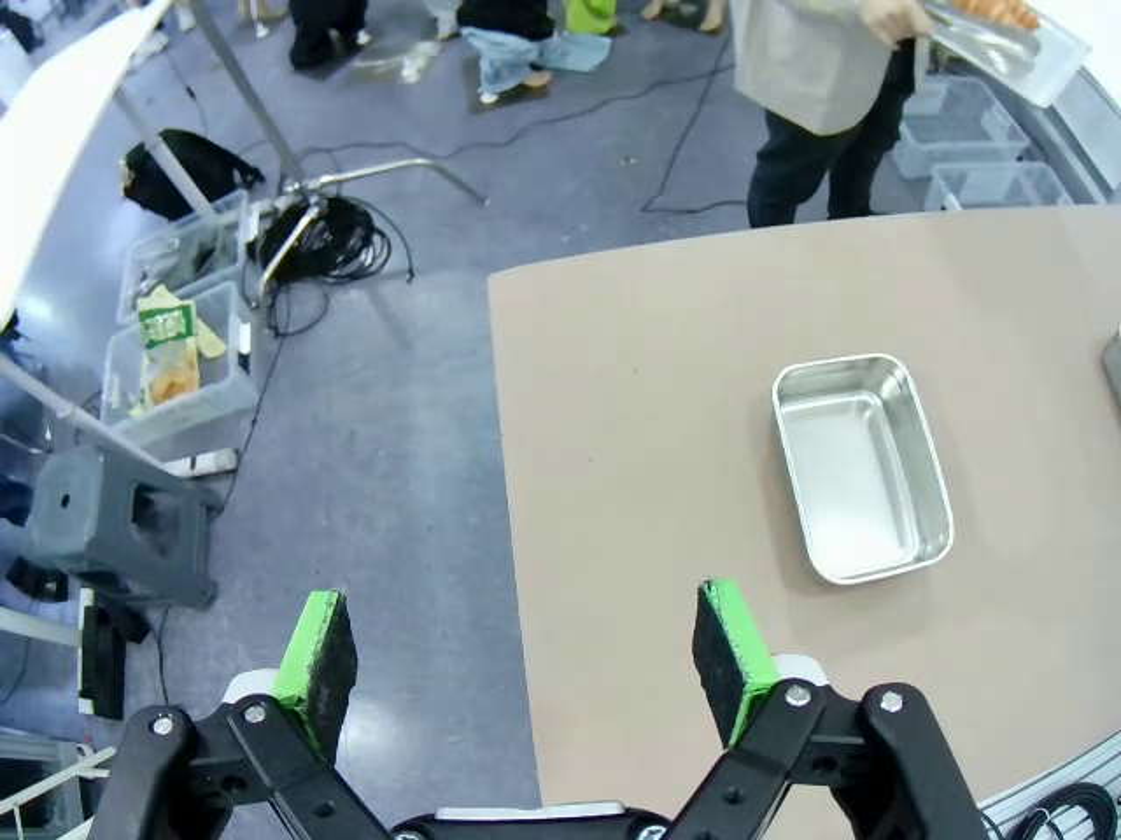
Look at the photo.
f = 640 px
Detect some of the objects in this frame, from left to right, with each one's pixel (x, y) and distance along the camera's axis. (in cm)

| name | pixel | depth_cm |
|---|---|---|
| gray plastic stool | [132, 531] | 126.1 |
| green snack bag | [170, 370] | 170.7 |
| clear plastic bin | [190, 256] | 181.3 |
| black backpack | [216, 170] | 188.2 |
| white power strip | [219, 461] | 163.5 |
| clear plastic bin | [226, 387] | 164.3 |
| black cable coil | [344, 245] | 186.8 |
| silver metal tray | [866, 475] | 50.7 |
| clear plastic bin | [948, 119] | 171.2 |
| clear plastic bin | [995, 184] | 149.4 |

